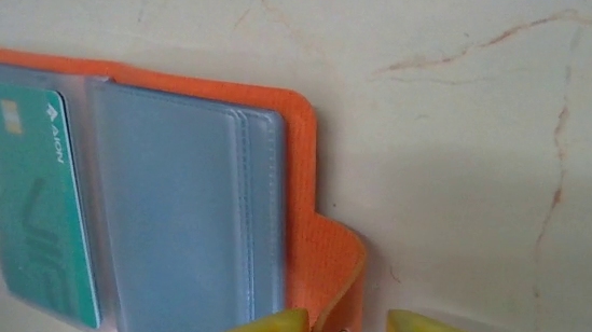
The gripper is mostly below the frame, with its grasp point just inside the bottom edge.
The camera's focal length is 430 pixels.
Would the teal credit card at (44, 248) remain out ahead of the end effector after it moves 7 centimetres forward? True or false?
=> false
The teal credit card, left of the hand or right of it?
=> left
